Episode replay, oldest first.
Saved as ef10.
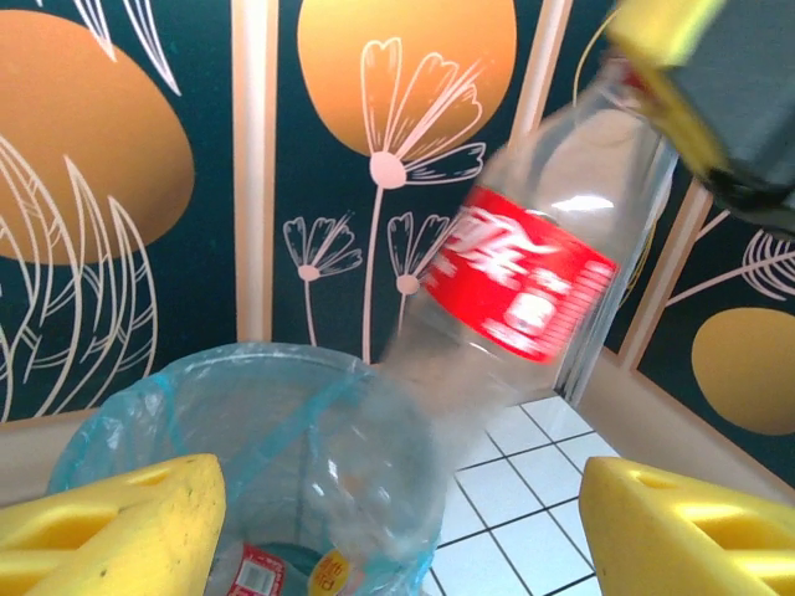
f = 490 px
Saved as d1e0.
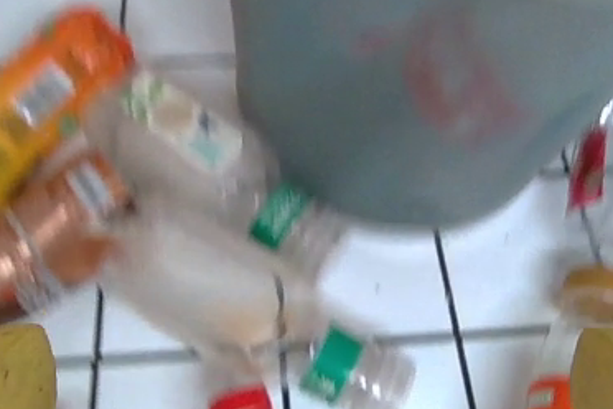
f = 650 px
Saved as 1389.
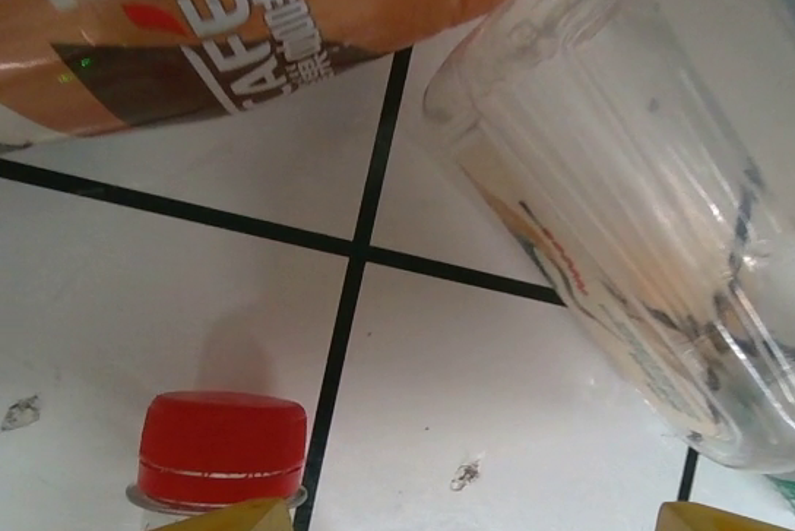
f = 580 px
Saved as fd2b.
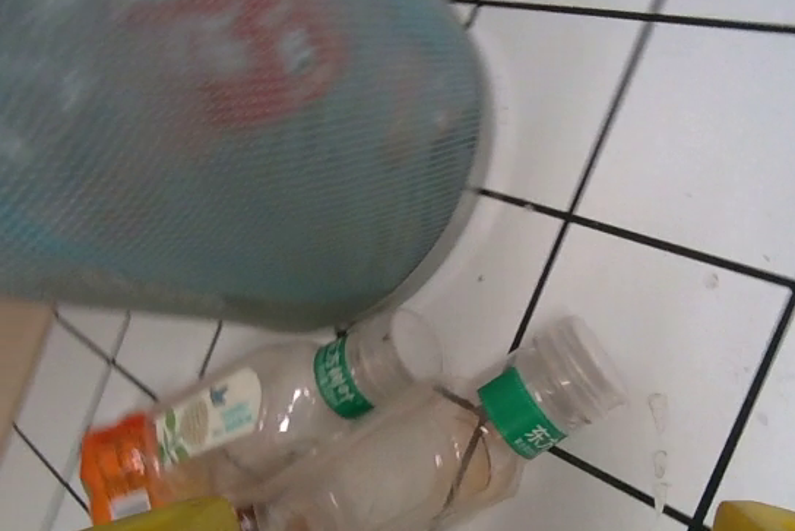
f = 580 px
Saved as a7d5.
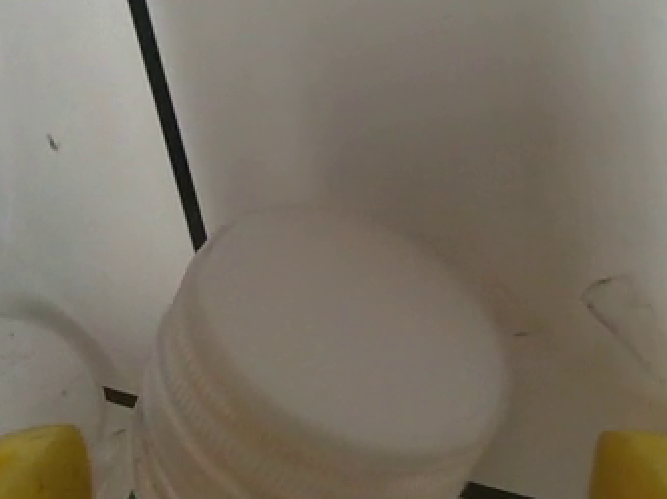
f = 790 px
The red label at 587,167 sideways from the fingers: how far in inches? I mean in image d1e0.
right by 6.6
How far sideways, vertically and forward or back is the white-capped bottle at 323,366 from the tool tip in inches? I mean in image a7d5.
left by 0.1; up by 0.8; back by 0.2
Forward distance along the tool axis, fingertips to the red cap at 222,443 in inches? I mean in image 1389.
0.5
